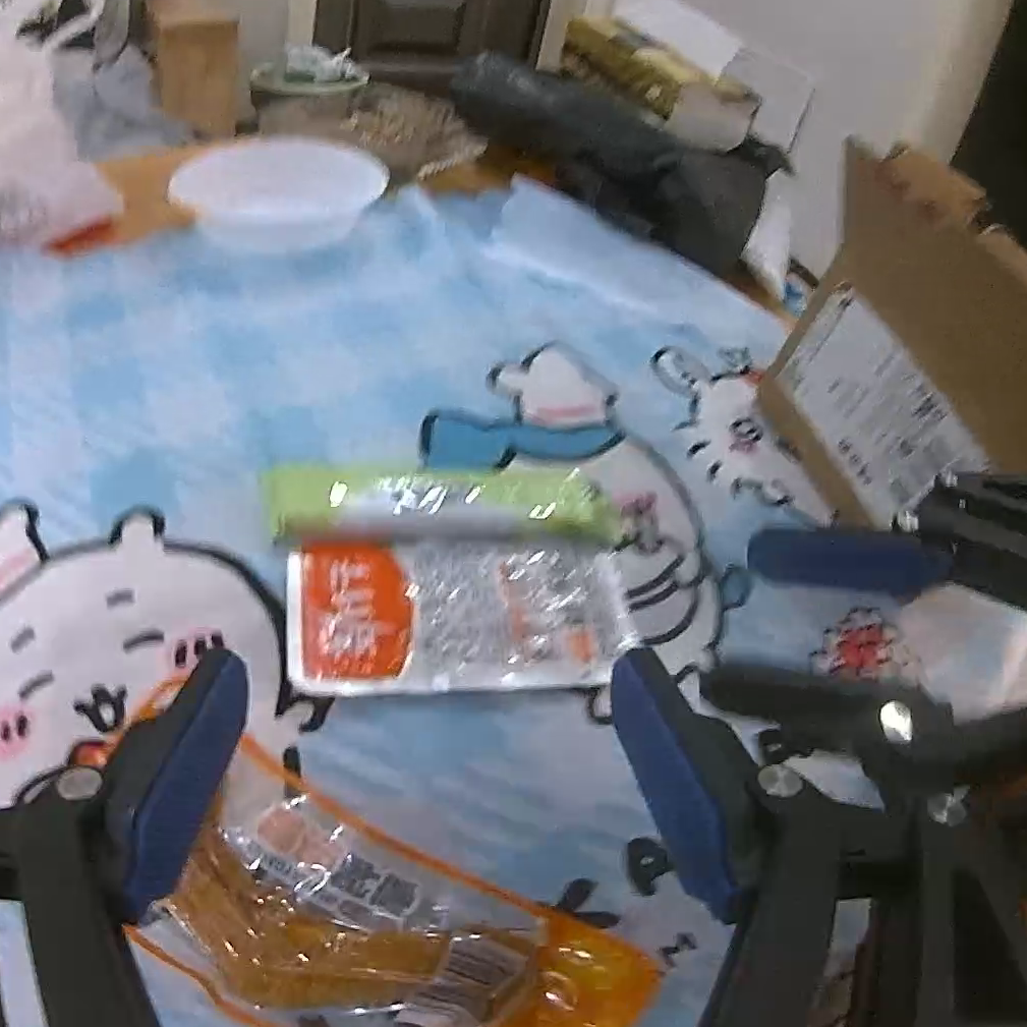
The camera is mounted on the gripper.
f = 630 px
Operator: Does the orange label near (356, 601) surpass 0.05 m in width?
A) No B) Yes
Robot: A) No
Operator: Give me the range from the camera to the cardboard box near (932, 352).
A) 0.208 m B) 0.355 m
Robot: A) 0.208 m
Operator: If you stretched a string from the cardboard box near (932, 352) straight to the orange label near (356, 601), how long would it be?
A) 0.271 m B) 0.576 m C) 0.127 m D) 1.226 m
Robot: A) 0.271 m
